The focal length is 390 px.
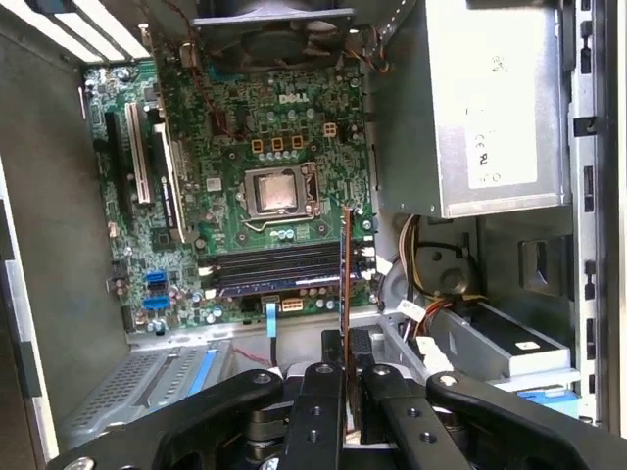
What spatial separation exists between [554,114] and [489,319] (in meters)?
0.162

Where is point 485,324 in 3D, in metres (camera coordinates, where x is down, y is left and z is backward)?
(0.067, -0.134, -0.302)

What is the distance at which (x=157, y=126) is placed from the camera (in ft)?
0.931

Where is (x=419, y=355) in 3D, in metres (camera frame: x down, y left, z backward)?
(0.091, -0.082, -0.300)

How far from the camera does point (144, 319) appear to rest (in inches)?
14.26

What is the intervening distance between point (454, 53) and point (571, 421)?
199mm

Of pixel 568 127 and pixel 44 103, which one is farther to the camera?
pixel 44 103

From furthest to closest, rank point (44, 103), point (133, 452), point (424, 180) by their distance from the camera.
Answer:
point (44, 103) → point (424, 180) → point (133, 452)

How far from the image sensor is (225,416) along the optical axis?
9.7 centimetres

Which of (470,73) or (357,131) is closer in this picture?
(470,73)

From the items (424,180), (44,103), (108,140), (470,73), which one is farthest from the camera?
(108,140)

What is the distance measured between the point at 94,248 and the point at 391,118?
271 millimetres

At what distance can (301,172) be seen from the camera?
1.168 ft

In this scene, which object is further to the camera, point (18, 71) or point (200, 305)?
point (200, 305)

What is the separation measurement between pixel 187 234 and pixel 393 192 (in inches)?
6.76

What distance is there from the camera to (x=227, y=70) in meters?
0.290

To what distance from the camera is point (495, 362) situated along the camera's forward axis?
260 mm

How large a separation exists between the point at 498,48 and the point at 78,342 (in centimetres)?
34.8

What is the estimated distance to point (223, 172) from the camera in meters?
0.356

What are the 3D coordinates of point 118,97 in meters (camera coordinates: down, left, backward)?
(-0.126, 0.174, -0.341)

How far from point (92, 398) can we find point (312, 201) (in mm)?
237

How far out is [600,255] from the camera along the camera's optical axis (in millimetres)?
228

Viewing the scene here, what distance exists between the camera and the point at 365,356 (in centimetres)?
14.1
